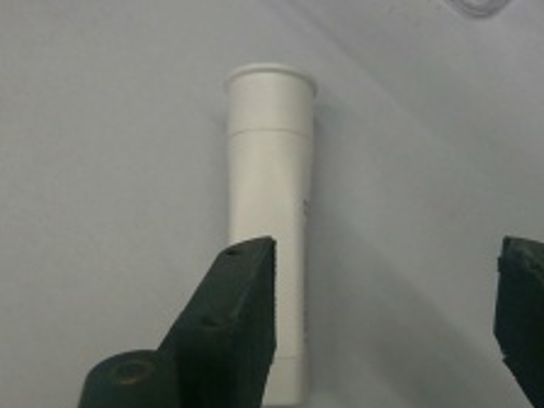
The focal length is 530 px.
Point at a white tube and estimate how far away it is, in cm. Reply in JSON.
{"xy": [270, 217], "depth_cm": 14.2}
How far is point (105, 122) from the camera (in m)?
0.171
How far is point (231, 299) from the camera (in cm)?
7.9
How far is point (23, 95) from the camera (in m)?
0.175
